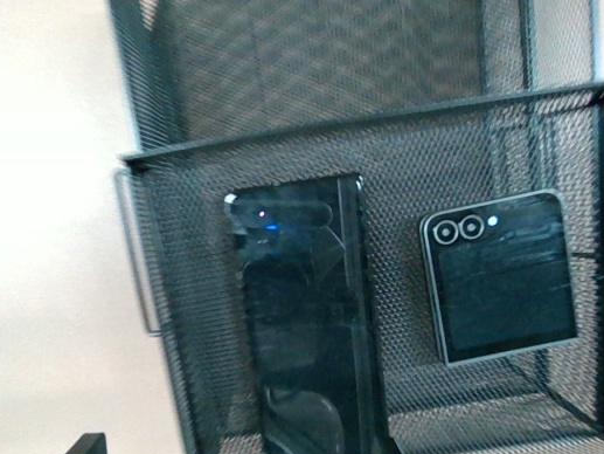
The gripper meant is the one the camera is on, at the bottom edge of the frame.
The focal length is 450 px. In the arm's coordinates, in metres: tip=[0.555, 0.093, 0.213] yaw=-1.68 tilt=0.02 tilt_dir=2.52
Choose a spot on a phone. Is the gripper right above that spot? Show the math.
Phone: at (495, 254)
Where the gripper would land: (255, 363)
Error right in the picture ≈ 0.126 m
Error up in the picture ≈ 0.063 m
Picture right, in the arm's axes = (cos(yaw), sin(yaw)) = (cos(-1.68), sin(-1.68)) = (-0.109, -0.994)
Picture up, in the arm's axes = (-sin(yaw), cos(yaw)) = (0.994, -0.109)
Move = error right × picture right + error up × picture up = 0.126 × (-0.109, -0.994) + 0.063 × (0.994, -0.109) = (0.049, -0.132) m
Goal = tip + move = (0.555, 0.093) + (0.049, -0.132) = (0.604, -0.039) m
Distance to move = √(0.049² + (-0.132)²) = 0.141 m
Lined up (within 0.02 m)? 0.141 ≥ 0.02, so no
